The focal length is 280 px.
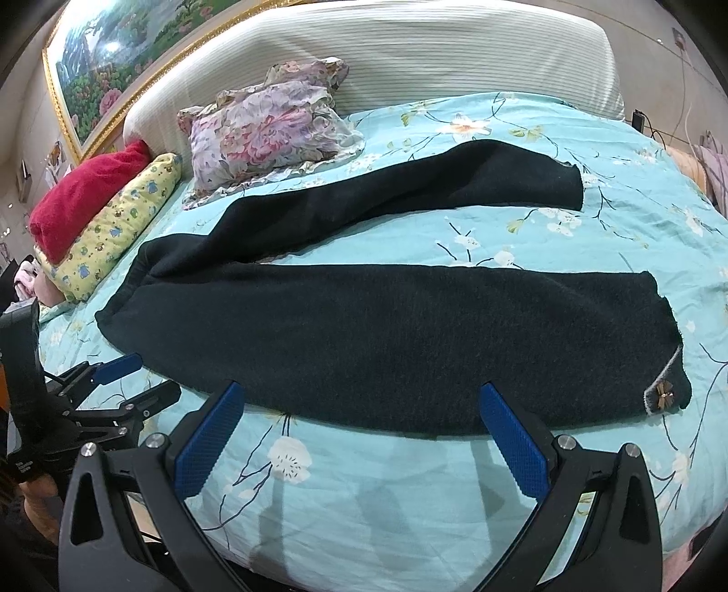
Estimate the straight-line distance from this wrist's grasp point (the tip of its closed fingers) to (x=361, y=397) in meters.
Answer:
0.032

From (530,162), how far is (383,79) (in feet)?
1.345

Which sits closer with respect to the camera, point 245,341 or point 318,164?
point 245,341

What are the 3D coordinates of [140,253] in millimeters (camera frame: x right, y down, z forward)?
(-380, -81, 367)

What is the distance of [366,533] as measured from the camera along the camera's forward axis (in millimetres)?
104

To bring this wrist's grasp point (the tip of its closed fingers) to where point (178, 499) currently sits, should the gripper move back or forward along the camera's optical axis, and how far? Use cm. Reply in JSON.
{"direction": "back", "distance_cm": 8.5}

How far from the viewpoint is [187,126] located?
0.535 metres

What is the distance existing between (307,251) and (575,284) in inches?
10.10

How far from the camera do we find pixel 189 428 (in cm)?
7.1

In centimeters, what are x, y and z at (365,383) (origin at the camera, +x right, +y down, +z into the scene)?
(0.2, 4.8, 16.0)

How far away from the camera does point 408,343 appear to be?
0.551 ft

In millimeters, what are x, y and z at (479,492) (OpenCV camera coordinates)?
(56, 91, 102)

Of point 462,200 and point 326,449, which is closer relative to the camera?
point 326,449

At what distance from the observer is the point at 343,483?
12.6 centimetres

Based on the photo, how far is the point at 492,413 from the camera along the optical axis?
9.6 centimetres

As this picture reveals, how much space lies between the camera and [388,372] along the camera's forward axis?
0.523ft

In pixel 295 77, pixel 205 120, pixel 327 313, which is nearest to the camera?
pixel 327 313

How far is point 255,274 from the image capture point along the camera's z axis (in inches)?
10.92

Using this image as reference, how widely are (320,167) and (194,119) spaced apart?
41.0cm

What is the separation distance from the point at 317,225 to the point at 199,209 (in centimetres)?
40.7

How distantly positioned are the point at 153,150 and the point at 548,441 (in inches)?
39.91

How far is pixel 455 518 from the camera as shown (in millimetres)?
97

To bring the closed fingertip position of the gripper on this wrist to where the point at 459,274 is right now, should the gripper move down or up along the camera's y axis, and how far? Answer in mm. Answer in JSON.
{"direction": "up", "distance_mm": 55}

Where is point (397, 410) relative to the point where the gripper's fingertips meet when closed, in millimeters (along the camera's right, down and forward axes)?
(18, 23, 14)

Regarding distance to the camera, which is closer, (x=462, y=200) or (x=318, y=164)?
(x=462, y=200)

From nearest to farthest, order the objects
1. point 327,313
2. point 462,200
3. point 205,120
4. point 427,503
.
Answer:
1. point 427,503
2. point 327,313
3. point 462,200
4. point 205,120

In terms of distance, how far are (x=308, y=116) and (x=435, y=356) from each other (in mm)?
500
